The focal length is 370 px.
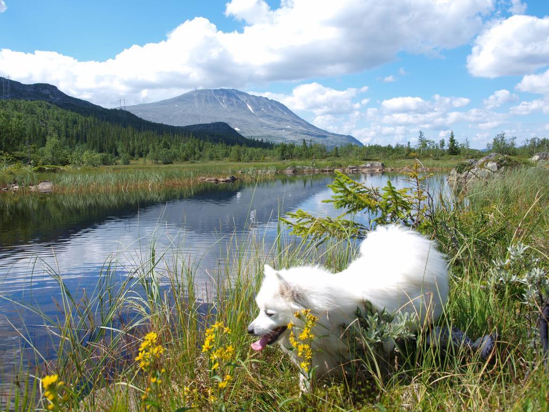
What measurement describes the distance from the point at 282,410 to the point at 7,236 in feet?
52.3

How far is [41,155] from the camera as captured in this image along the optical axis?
6206cm

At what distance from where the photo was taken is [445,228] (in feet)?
13.7

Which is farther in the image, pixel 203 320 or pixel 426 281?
pixel 203 320

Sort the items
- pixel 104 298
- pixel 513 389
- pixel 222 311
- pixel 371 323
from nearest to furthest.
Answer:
pixel 513 389
pixel 371 323
pixel 222 311
pixel 104 298

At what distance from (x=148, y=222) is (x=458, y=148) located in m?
70.1

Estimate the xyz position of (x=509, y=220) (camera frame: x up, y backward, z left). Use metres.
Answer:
(-0.24, -6.16, -3.91)

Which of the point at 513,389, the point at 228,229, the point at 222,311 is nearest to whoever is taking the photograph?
the point at 513,389

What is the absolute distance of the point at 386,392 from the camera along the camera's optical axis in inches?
102

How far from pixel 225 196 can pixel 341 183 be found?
24.2 metres

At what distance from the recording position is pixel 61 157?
62156 mm

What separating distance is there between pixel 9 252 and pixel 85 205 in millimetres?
12023

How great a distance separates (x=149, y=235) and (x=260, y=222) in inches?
181

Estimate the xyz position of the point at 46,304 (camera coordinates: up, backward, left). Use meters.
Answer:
(-2.03, -7.56, 4.67)

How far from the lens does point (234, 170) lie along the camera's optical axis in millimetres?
49781

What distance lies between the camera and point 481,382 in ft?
8.80

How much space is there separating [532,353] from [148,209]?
69.5 ft

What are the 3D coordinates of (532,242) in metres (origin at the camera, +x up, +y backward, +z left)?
(-0.53, -5.32, -3.72)

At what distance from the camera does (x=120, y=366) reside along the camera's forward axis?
15.5 feet

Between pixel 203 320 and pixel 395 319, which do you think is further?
pixel 203 320

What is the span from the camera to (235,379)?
310 cm

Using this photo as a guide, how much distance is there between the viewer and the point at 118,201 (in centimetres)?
2530

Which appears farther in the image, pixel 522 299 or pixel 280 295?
pixel 522 299
